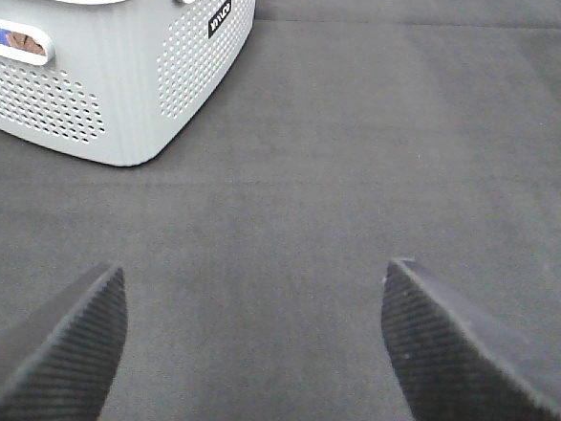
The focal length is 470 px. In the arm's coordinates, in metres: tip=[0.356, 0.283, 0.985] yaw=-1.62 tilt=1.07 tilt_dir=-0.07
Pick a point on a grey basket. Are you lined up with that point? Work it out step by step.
Grey basket: pixel (122, 87)
Where the gripper would land if it went straight down: below the image
Offset right in the image ≈ -0.101 m
Offset up in the image ≈ 0.258 m
Image right, in the arm's axes = (cos(yaw), sin(yaw)) = (cos(-1.62), sin(-1.62)) = (-0.049, -0.999)
Image up, in the arm's axes = (-sin(yaw), cos(yaw)) = (0.999, -0.049)
Move = offset right · image right + offset up · image up = -0.101 · (-0.049, -0.999) + 0.258 · (0.999, -0.049) = (0.263, 0.088) m
Target = tip + move = (0.356, 0.283) + (0.263, 0.088) = (0.619, 0.371) m
Length of the move = √(0.263² + 0.088²) = 0.277 m
Lined up (within 0.02 m)? 0.277 ≥ 0.02, so no
